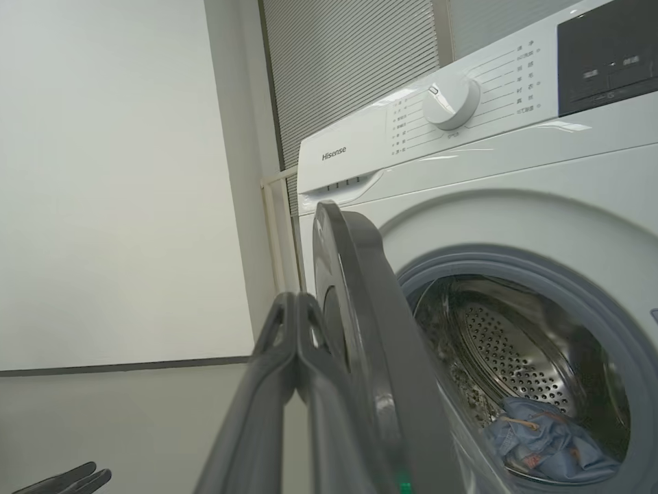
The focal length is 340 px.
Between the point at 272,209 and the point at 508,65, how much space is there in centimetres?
158.6

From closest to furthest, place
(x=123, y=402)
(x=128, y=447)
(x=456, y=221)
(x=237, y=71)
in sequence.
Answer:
(x=456, y=221) → (x=128, y=447) → (x=123, y=402) → (x=237, y=71)

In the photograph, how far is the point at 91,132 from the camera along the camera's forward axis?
63.19 inches

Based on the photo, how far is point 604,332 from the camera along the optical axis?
1.001 feet

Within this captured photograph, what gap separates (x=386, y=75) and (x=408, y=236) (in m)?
1.125

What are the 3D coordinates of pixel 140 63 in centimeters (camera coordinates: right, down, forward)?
(-92.0, -90.4, 152.9)

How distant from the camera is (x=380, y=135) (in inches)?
17.52

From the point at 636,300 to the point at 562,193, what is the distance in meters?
0.101

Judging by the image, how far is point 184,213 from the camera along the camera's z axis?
1.632m

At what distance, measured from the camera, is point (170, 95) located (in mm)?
1543

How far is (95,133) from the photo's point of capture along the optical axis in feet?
5.263

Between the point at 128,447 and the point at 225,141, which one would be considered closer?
the point at 128,447

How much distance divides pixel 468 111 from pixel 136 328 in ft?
6.368

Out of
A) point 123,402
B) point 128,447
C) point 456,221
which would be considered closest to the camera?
point 456,221

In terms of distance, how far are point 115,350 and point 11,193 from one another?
1107mm

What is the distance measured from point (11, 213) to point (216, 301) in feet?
4.521

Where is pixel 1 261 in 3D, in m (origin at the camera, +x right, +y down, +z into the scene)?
(-2.010, 0.092, 1.790)

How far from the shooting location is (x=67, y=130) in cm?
161.5

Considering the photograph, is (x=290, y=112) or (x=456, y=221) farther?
(x=290, y=112)

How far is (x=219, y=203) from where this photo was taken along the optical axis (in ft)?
5.280

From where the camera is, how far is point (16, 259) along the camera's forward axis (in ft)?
5.820

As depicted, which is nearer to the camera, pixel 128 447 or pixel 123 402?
pixel 128 447

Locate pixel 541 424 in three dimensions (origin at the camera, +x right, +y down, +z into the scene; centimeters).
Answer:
(26.7, 22.3, 44.9)
